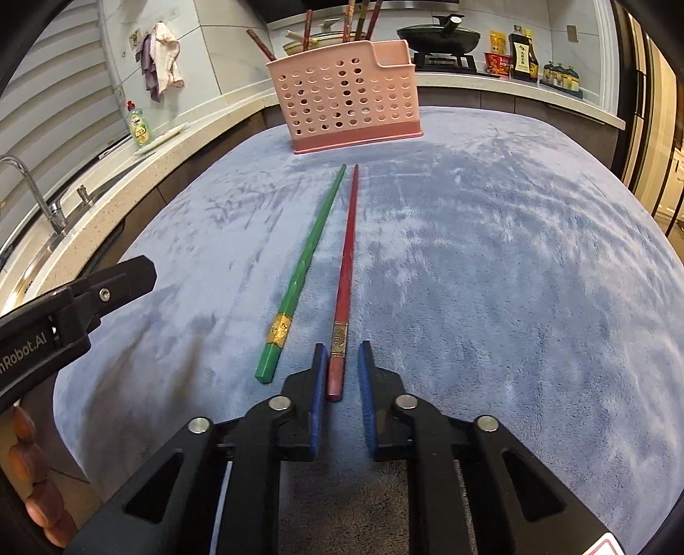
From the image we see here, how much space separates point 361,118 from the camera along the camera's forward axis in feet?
0.96

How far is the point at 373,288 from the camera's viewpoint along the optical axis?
0.15 m

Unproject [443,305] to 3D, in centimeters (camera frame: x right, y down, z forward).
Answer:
(5.3, 1.0, 13.4)

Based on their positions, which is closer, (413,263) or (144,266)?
(144,266)

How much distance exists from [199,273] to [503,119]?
0.53m

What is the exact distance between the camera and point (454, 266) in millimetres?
149

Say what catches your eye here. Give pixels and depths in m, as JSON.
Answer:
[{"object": "green chopstick", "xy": [312, 243], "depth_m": 0.184}, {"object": "blue-grey plush cloth", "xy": [491, 255], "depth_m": 0.148}, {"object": "red chopstick", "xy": [348, 255], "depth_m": 0.170}, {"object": "pink perforated utensil holder", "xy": [346, 98], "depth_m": 0.272}]

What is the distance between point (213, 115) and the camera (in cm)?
58.5

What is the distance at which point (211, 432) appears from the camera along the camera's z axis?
62 mm

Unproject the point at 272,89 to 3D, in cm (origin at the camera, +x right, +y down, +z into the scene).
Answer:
(-29.4, -81.1, 83.5)

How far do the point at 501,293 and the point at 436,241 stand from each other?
5.7cm

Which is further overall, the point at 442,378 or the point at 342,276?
the point at 342,276

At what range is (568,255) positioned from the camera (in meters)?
0.13

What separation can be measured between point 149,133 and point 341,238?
3.347 ft

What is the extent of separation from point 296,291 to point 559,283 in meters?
0.16

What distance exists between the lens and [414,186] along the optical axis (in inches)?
8.52

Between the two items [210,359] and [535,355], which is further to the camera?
[210,359]

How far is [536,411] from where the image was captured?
85 mm
